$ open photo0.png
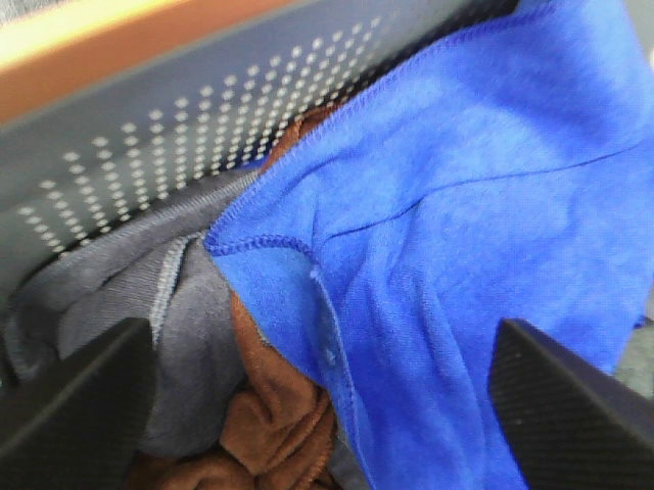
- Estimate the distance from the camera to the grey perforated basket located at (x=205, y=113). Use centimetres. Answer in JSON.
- {"estimate_cm": 20.2}
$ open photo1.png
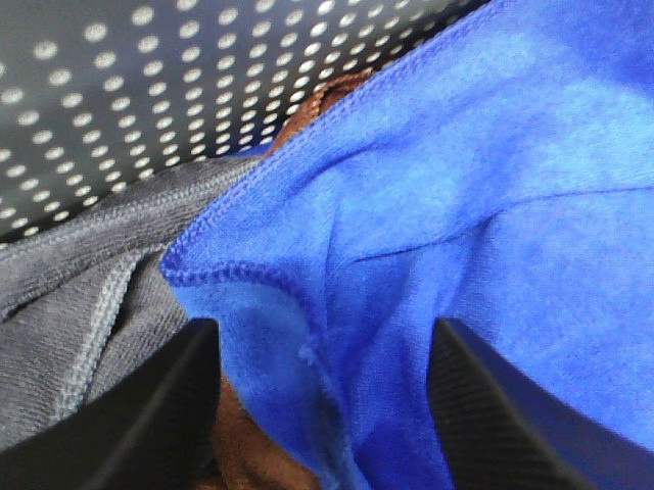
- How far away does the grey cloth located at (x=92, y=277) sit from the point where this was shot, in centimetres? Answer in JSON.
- {"estimate_cm": 15.8}
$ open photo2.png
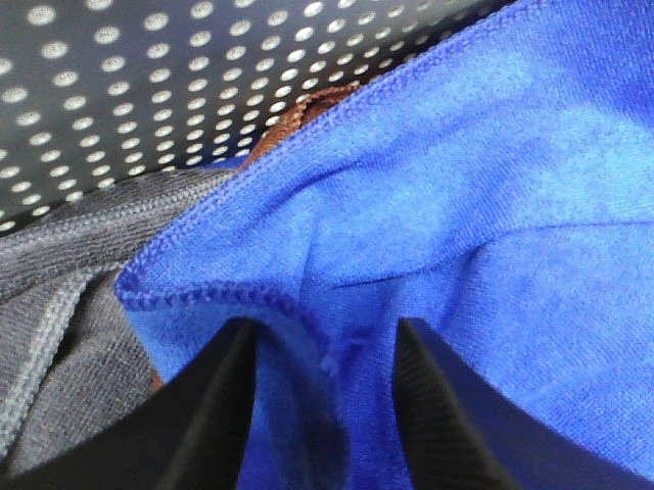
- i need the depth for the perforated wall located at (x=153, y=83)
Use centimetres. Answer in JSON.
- {"estimate_cm": 12.4}
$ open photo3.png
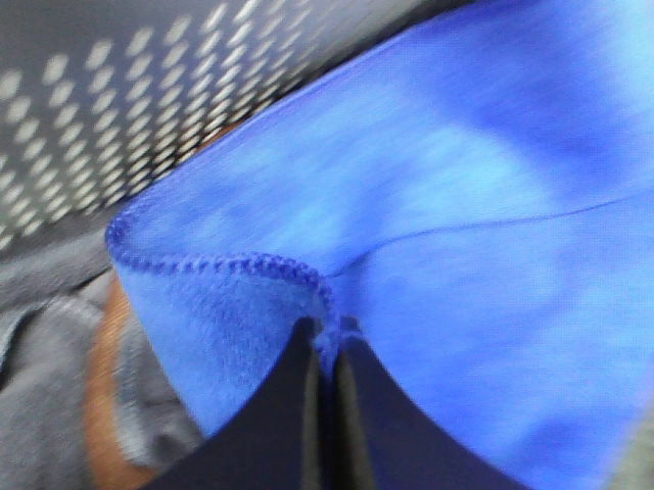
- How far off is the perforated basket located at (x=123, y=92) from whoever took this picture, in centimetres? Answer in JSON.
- {"estimate_cm": 14.1}
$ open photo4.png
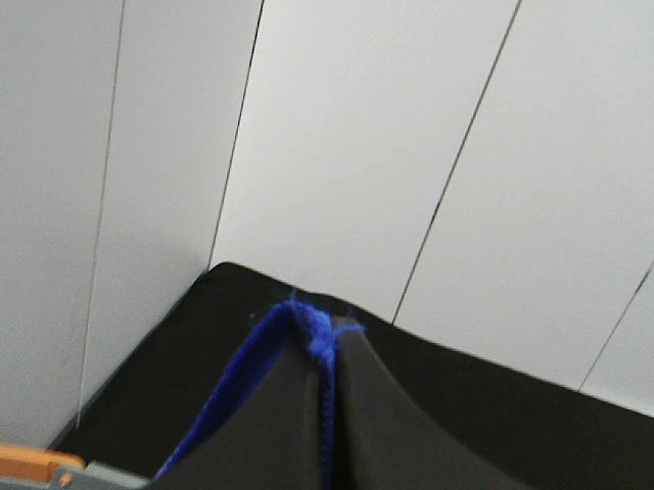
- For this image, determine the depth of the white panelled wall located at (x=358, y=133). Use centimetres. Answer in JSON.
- {"estimate_cm": 89.8}
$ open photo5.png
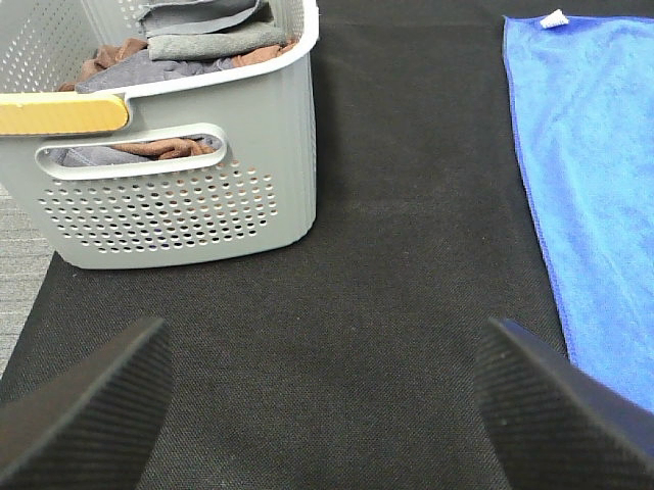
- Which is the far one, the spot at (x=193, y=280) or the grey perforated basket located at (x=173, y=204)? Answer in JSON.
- {"estimate": "spot at (x=193, y=280)"}
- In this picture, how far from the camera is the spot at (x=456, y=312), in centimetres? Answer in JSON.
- {"estimate_cm": 40.4}
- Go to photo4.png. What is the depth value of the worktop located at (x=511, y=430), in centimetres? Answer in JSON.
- {"estimate_cm": 86.7}
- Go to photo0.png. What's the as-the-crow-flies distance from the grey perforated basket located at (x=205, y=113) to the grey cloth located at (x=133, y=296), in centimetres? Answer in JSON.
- {"estimate_cm": 8.8}
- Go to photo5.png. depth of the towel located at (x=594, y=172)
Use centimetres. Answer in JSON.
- {"estimate_cm": 49.6}
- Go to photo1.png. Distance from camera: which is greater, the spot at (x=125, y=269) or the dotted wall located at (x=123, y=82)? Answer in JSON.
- {"estimate": "spot at (x=125, y=269)"}
